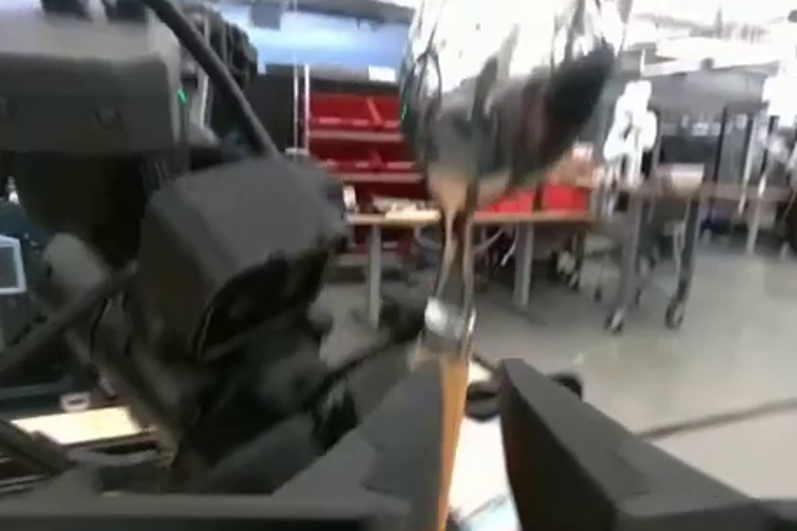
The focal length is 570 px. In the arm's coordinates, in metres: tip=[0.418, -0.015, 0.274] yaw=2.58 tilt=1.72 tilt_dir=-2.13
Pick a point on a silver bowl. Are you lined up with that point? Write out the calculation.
Silver bowl: pixel (502, 72)
Spot straight below the gripper: (466, 381)
Error right in the picture ≈ 0.004 m
Error up in the picture ≈ -0.008 m (measured parallel to the ground, though from here the point appears above the landing spot)
Picture right, in the arm's axes = (cos(yaw), sin(yaw)) = (cos(2.58), sin(2.58)) = (-0.846, 0.533)
Picture up, in the arm's axes = (-sin(yaw), cos(yaw)) = (-0.533, -0.846)
Move = error right × picture right + error up × picture up = 0.004 × (-0.846, 0.533) + (-0.008) × (-0.533, -0.846) = (0.001, 0.009) m
Goal = tip + move = (0.418, -0.015) + (0.001, 0.009) = (0.419, -0.006) m
Distance to move = √(0.001² + 0.009²) = 0.009 m
Lined up (within 0.02 m)? 0.009 < 0.02, so yes
